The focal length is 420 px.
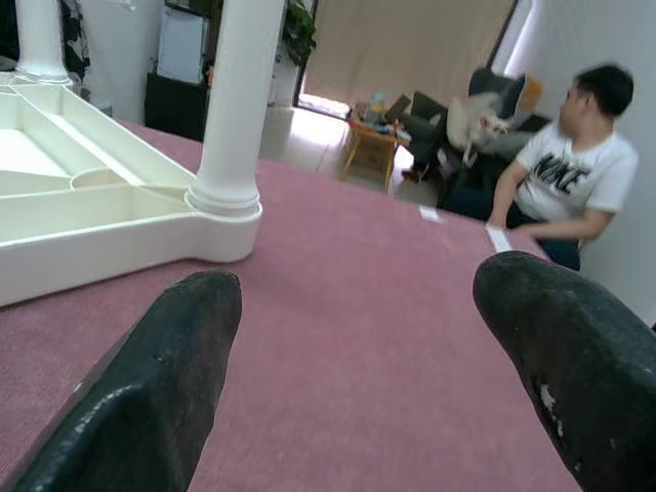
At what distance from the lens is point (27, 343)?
232 millimetres

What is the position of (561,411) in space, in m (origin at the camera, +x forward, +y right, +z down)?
(0.071, 0.039, 0.030)

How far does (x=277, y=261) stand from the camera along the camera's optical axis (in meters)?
0.410

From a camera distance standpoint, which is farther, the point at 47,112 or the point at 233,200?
the point at 47,112

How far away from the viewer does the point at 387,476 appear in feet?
0.726

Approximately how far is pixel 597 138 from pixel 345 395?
48.72 inches

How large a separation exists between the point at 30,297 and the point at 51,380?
0.067m

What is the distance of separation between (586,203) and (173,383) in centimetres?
140.7

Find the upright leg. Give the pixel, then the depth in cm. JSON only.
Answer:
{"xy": [238, 112], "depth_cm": 29.3}

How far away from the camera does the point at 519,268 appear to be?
3.41 inches

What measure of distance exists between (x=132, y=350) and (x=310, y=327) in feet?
0.891

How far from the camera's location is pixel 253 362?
272mm

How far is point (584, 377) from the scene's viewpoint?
6.5 cm

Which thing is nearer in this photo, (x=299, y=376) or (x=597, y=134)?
(x=299, y=376)

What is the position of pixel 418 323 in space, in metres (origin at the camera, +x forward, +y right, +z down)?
(0.380, 0.079, 0.077)

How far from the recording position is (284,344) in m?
0.299

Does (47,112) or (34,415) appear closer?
(34,415)

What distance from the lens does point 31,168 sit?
41.1 centimetres
